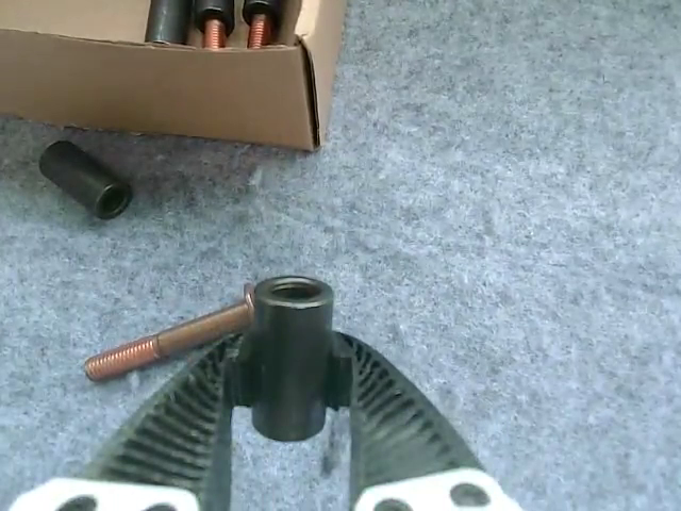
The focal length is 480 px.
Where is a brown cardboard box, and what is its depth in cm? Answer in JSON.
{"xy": [160, 81], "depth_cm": 16.9}
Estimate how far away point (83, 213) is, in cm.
20.5
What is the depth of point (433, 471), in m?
0.080
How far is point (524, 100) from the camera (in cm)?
21.5
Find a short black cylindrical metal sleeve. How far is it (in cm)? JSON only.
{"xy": [288, 319], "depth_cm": 10.8}
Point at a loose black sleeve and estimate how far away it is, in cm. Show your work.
Position in the image: (87, 181)
Opposite edges: (47, 147), (123, 209)
Span in pixels = √((123 - 47)² + (209 - 147)²) = 98 px
Actual span ≈ 3.8 cm
Distance from the camera = focal length × actual span / span in pixels = 480 × 3.8 / 98 = 18.6 cm
